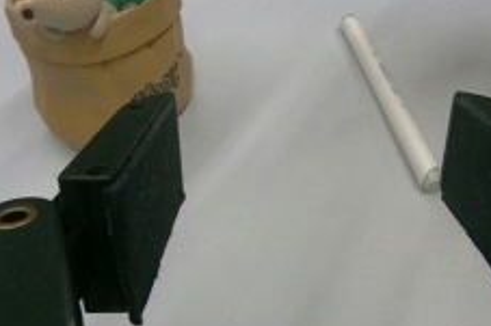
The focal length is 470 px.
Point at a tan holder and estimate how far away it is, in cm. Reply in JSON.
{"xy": [94, 74], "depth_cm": 21.1}
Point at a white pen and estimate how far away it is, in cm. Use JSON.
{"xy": [425, 169], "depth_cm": 23.2}
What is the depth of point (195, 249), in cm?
21.4
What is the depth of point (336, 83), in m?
0.290
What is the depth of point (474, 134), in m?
0.098
